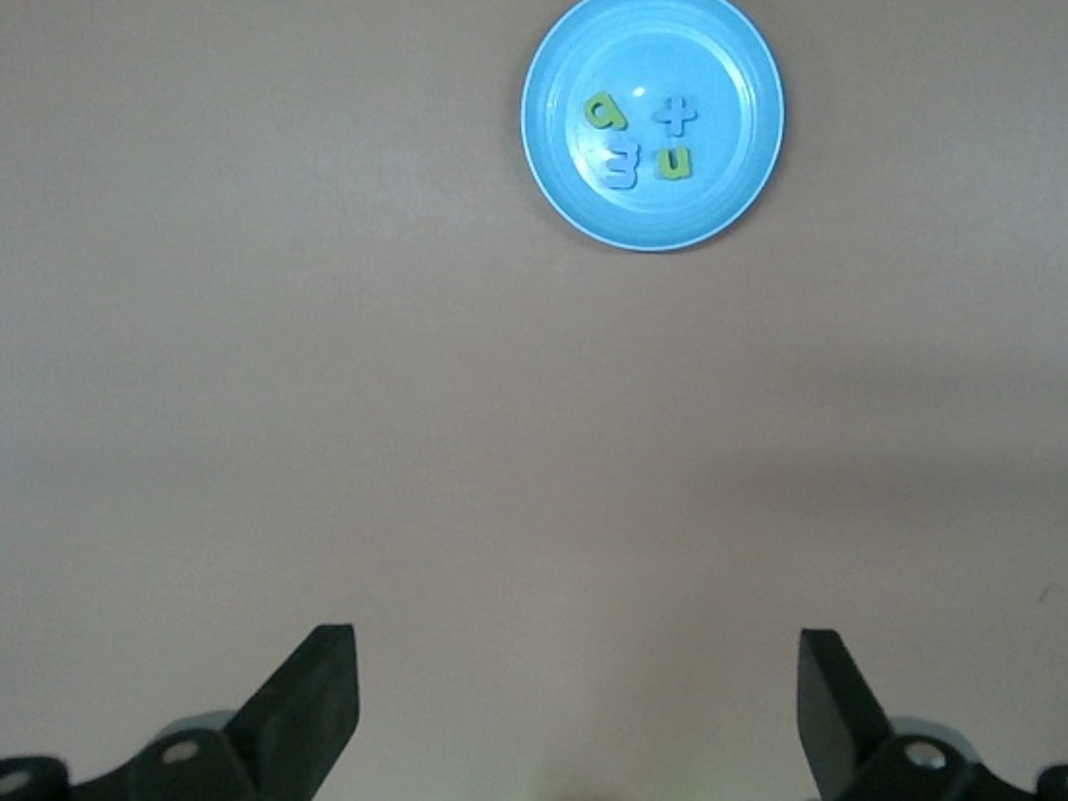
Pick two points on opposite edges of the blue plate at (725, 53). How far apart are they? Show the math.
Physical size ≈ 20.1 cm
Opposite edges: (520, 115), (785, 115)
Apparent size = 785 - 520 = 265 px
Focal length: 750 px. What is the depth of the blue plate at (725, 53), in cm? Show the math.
Depth = focal length × physical size / apparent size = 750 × 20.1 / 265 = 56.9 cm
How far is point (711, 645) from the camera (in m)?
0.658
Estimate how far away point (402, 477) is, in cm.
64.4
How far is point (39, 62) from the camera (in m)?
0.599
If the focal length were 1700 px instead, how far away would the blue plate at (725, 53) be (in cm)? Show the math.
Depth = focal length × physical size / apparent size = 1700 × 20.1 / 265 = 128.9 cm
